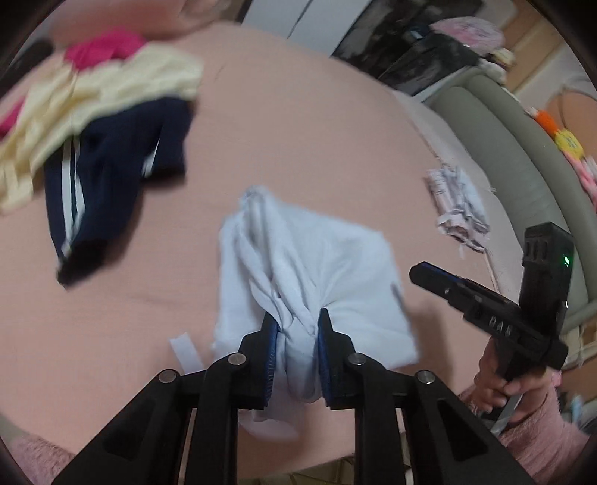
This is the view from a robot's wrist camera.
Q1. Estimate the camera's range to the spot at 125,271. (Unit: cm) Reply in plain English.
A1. From the viewpoint of this photo, the spot at 125,271 is 17.7 cm away.

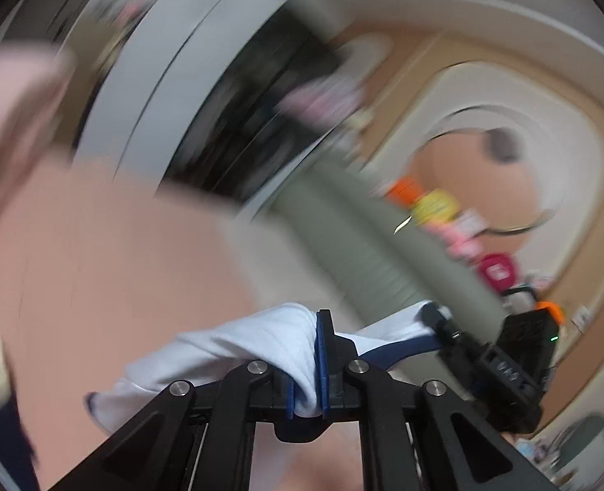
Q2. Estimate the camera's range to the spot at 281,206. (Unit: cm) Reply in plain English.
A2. From the viewpoint of this photo, the spot at 281,206 is 135.7 cm away.

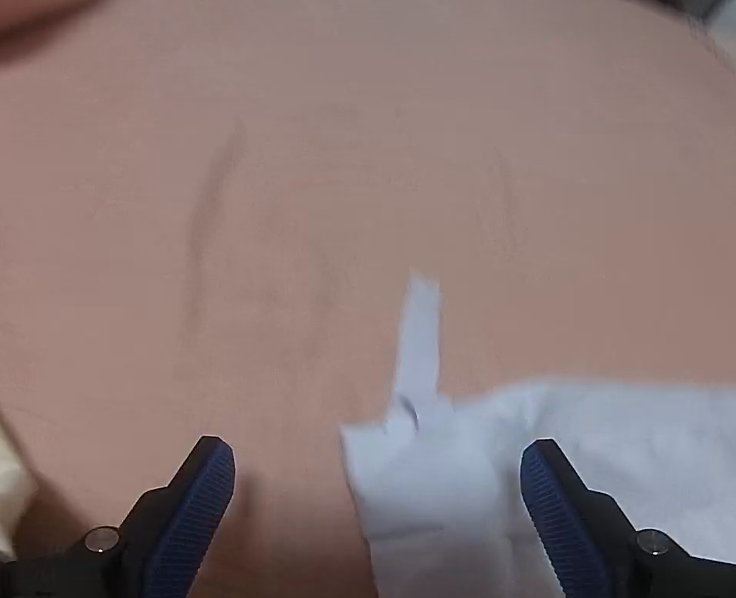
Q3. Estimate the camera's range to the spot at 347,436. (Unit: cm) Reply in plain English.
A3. From the viewpoint of this photo, the spot at 347,436 is 14.9 cm away.

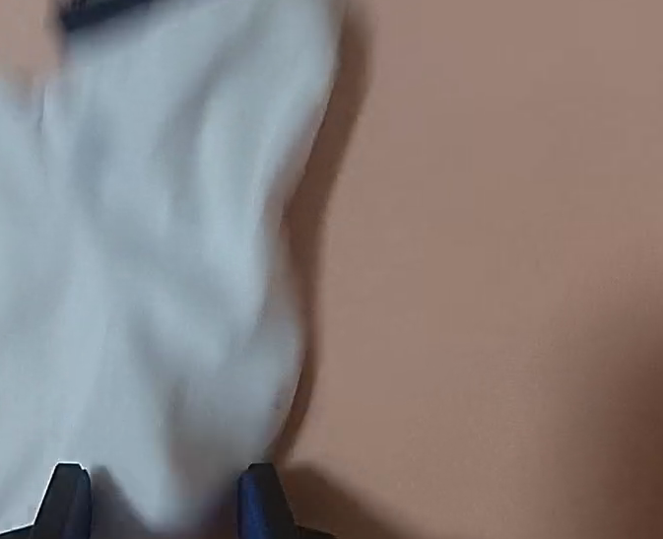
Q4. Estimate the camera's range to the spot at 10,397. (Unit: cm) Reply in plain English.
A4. From the viewpoint of this photo, the spot at 10,397 is 15.7 cm away.

